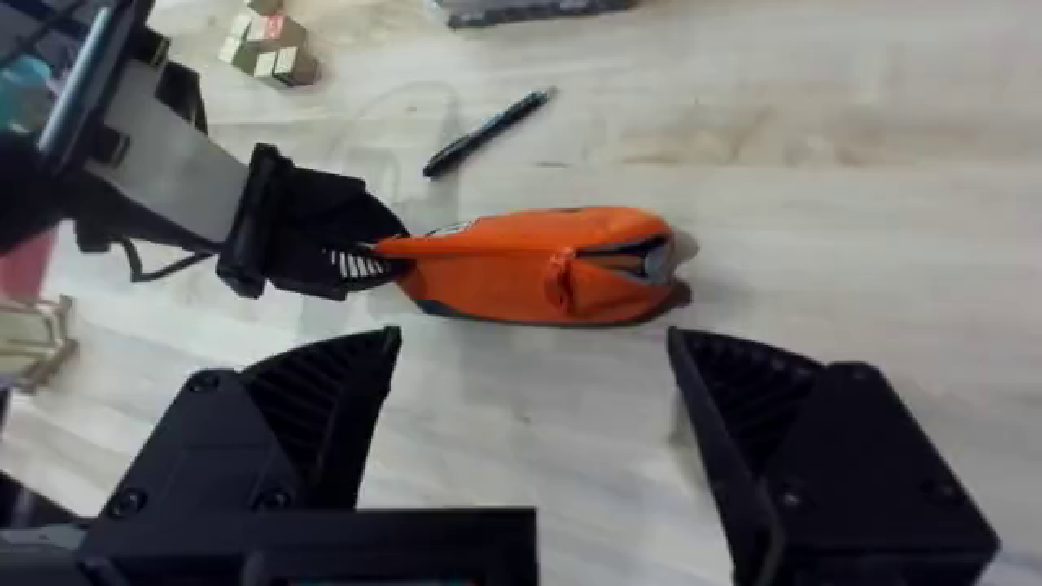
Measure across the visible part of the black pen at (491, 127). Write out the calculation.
True span ≈ 13.4 cm
Opposite edges: (424, 175), (545, 90)
Span in the image = √((545 - 424)² + (175 - 90)²) = 148 px
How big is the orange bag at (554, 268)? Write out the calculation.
True span ≈ 20.8 cm
Opposite edges: (401, 277), (674, 261)
Span in the image = √((674 - 401)² + (277 - 261)²) = 273 px
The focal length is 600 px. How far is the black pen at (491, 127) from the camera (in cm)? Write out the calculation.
Depth = focal length × true span / span in the image = 600 × 13.4 / 148 = 54.3 cm
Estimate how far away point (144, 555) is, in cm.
9.8
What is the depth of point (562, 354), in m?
0.46
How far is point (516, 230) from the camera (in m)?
0.40
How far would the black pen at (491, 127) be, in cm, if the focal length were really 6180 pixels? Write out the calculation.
Depth = focal length × true span / span in the image = 6180 × 13.4 / 148 = 559.5 cm
